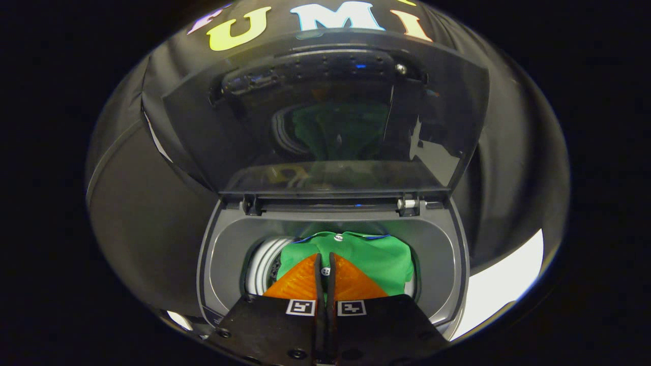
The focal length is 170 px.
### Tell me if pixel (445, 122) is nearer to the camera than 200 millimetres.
yes

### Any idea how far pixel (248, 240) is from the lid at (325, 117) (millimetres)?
251 millimetres

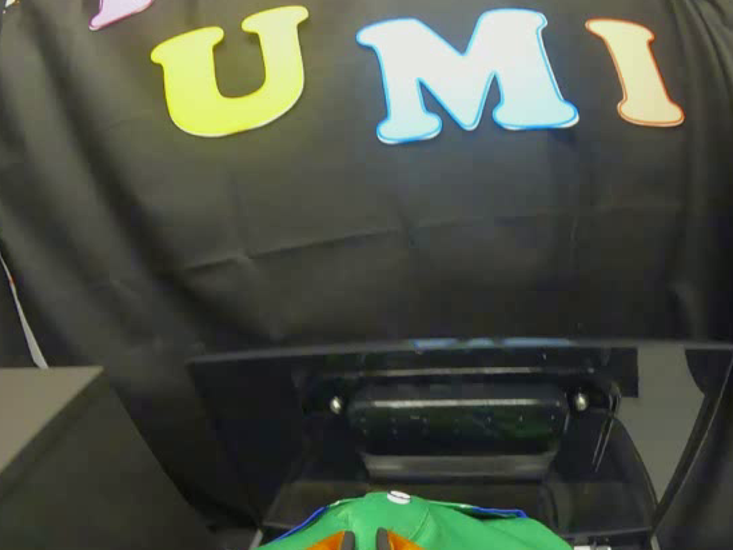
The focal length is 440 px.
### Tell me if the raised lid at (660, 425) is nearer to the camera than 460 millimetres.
yes

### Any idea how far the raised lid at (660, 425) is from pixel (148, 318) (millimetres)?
926 millimetres

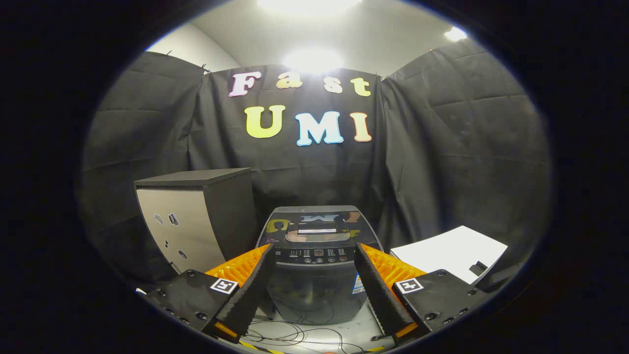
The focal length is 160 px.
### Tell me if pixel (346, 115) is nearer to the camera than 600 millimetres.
no

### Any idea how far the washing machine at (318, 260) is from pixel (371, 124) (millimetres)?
1265 millimetres

